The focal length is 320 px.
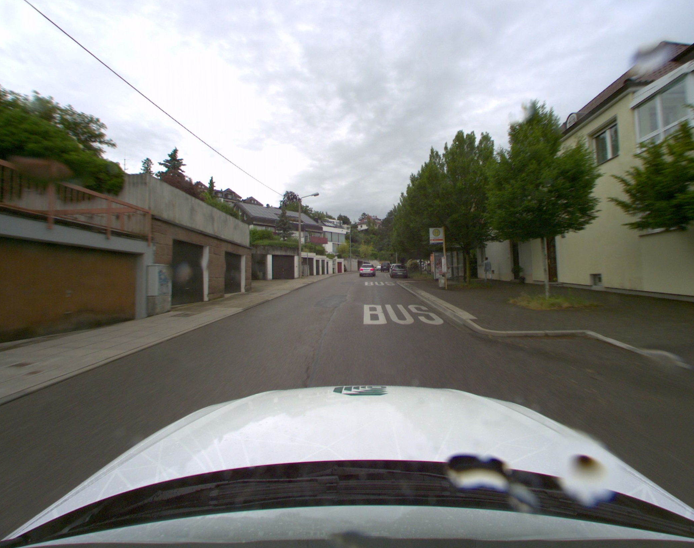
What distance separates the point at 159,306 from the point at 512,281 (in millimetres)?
18455

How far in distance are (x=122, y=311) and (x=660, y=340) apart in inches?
502

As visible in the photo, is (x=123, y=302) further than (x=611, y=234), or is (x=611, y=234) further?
(x=611, y=234)

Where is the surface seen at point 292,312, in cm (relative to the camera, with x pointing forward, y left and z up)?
(1057, 177, -121)

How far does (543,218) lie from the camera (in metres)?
9.88

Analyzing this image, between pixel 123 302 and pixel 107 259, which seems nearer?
pixel 107 259

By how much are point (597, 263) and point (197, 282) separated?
1608cm

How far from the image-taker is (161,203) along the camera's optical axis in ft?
36.1

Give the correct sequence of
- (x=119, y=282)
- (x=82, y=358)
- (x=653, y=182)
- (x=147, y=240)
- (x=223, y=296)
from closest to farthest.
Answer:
(x=82, y=358) → (x=653, y=182) → (x=119, y=282) → (x=147, y=240) → (x=223, y=296)

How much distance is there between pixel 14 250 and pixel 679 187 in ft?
49.1

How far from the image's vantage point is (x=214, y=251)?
14.5 meters

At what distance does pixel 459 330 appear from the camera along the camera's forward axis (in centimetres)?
747

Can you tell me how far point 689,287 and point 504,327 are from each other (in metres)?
6.48

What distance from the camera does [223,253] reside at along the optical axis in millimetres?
15448

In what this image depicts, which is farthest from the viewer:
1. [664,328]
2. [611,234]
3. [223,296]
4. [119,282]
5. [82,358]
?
[223,296]

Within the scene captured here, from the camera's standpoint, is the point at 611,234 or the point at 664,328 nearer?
the point at 664,328

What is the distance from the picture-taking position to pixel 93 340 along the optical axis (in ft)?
22.1

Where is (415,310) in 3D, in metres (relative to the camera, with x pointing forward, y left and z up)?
(10.37, -2.21, -1.15)

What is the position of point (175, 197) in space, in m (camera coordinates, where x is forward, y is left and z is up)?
(11.80, 6.20, 2.72)

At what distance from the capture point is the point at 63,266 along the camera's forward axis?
7654mm

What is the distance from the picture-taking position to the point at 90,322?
27.3 feet

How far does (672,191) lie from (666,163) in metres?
1.24

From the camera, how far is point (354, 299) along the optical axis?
14019mm
